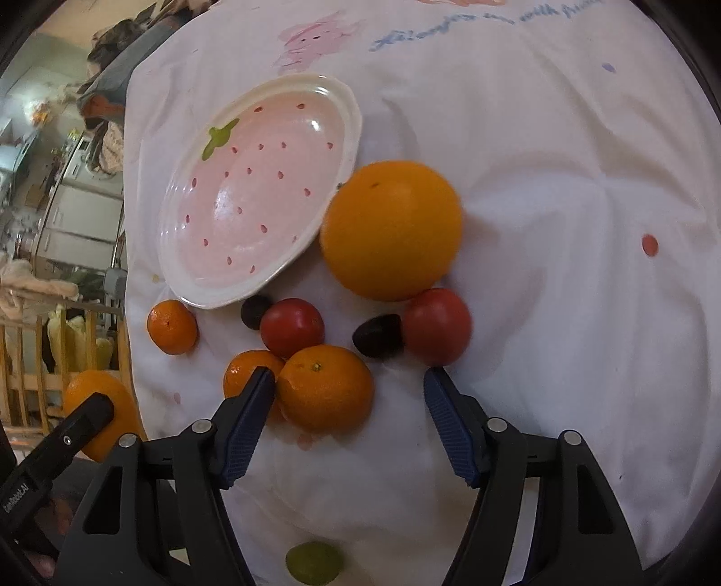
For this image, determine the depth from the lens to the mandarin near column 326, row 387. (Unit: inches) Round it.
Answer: Approximately 4 in
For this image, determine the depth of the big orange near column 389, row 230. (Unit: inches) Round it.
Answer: Approximately 4 in
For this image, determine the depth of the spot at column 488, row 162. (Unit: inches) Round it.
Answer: Approximately 4 in
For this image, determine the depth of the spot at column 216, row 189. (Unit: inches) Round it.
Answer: Approximately 9 in
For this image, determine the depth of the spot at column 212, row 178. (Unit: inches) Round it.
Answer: Approximately 9 in
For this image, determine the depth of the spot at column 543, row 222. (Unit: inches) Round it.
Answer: Approximately 4 in
